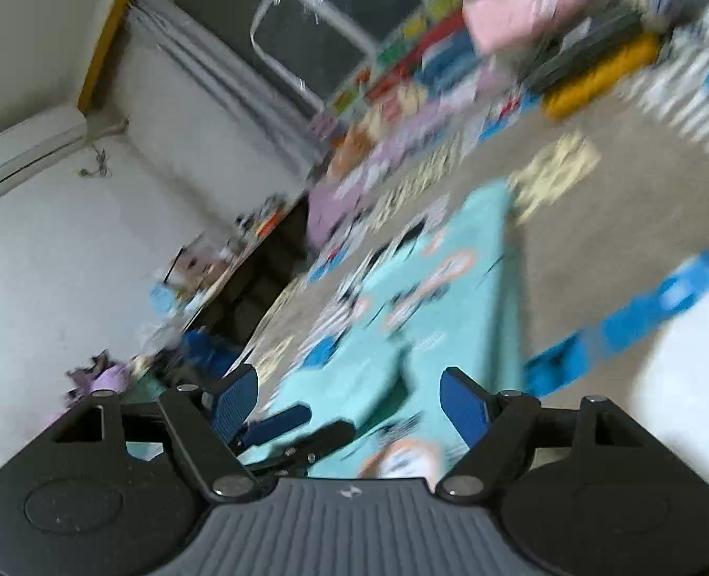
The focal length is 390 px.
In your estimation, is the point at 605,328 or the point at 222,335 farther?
the point at 222,335

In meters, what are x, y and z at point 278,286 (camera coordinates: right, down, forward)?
(-0.493, -0.006, 2.520)

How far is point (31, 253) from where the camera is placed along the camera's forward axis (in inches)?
60.48

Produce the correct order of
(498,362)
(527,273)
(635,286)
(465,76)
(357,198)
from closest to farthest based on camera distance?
(635,286) < (498,362) < (527,273) < (465,76) < (357,198)

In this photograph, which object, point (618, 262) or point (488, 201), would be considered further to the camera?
point (488, 201)

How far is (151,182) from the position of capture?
2282mm

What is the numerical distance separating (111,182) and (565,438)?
263.8 centimetres

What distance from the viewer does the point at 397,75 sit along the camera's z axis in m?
1.612

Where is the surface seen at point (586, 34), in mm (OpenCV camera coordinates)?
(271, -290, 324)

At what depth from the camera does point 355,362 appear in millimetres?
392

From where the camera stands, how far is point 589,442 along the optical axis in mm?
63

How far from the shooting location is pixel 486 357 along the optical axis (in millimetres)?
217

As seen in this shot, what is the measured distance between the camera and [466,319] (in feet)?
0.839

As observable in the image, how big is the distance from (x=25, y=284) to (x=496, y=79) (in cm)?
222.9

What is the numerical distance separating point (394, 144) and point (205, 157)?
138.3cm

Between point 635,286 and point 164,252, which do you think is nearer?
point 635,286

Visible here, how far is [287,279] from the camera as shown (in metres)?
2.493

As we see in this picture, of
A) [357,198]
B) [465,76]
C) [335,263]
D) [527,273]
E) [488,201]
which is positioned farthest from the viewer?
[357,198]

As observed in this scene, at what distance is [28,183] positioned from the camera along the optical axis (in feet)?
5.422

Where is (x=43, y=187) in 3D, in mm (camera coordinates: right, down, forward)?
(-1833, -583, 1719)

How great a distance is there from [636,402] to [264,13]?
2.153 metres

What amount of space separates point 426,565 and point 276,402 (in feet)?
1.611

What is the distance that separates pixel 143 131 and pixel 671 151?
278.3cm
